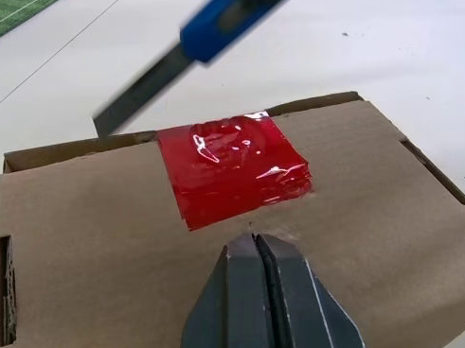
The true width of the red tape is 0.048 m.
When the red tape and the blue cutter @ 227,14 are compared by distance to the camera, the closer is the blue cutter.
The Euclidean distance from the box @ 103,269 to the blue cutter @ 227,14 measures 0.079 m.
